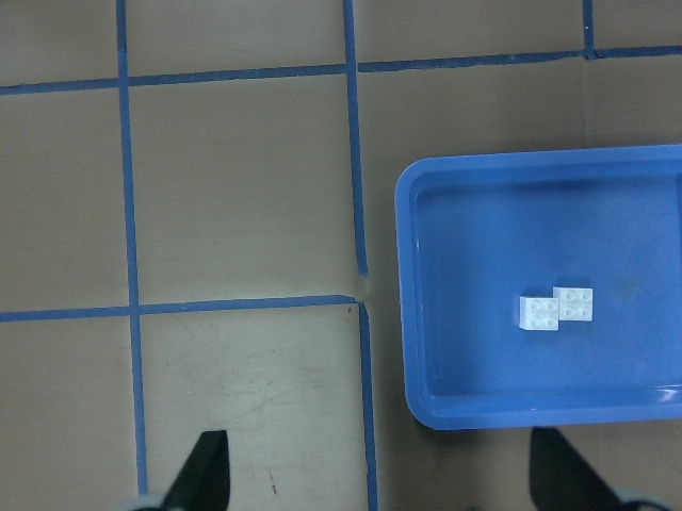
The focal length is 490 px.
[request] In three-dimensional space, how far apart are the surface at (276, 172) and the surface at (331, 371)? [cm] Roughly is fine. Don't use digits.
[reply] twenty-two centimetres
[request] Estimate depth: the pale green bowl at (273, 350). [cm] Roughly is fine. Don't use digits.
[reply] not in frame
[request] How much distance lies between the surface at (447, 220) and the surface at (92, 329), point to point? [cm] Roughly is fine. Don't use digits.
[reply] thirty-nine centimetres
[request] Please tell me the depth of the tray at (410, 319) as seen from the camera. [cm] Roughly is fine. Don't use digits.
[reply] forty-eight centimetres
